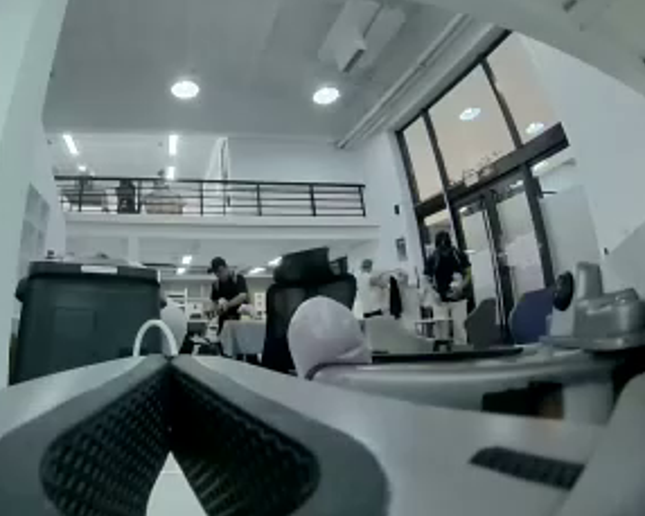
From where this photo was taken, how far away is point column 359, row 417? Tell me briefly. The distance from the camera to point column 359, row 417 is 3.3 in.
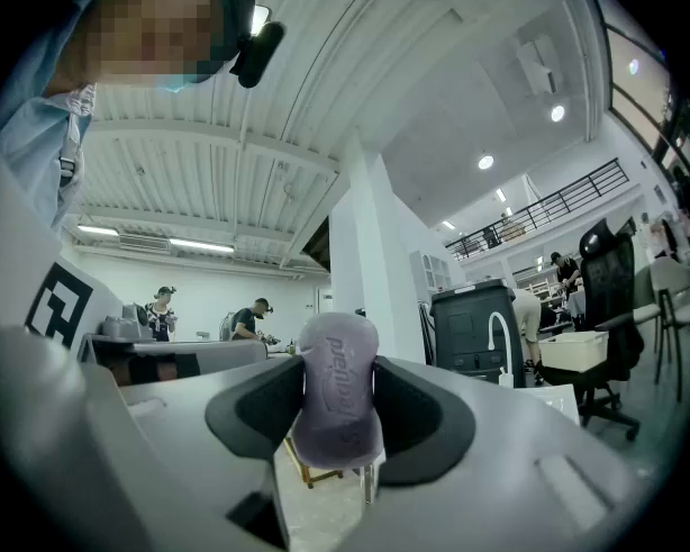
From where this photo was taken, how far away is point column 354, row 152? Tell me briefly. The distance from the camera to point column 354, row 152 is 50.8 in.
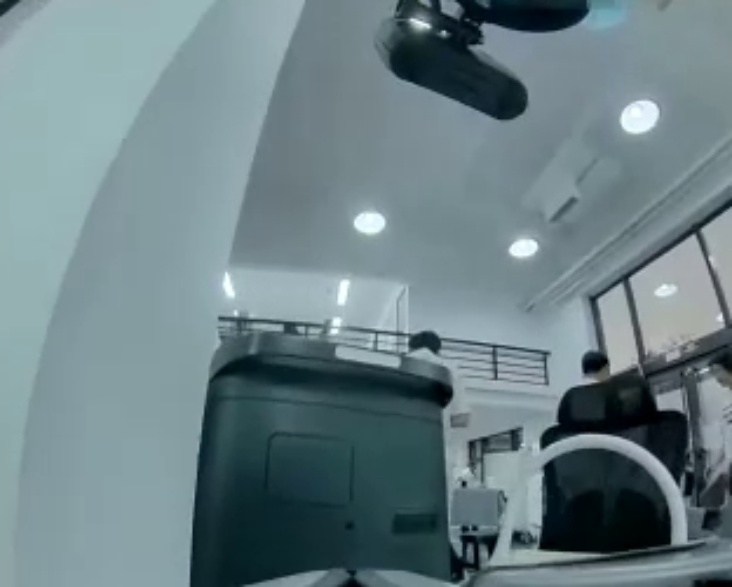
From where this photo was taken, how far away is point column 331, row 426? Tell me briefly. The distance from the camera to point column 331, row 426 is 23.2 in.
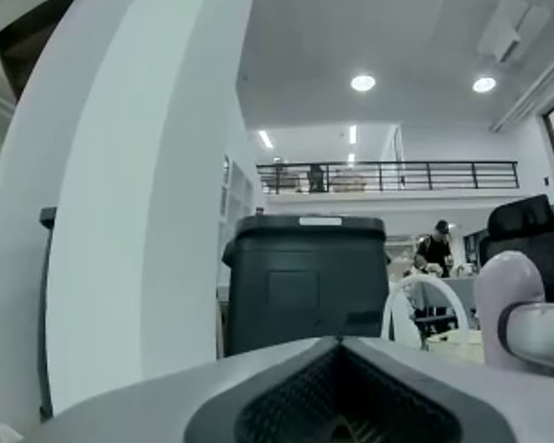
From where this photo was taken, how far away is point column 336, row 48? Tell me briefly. The distance from the camera to point column 336, row 48 is 176.7 in.
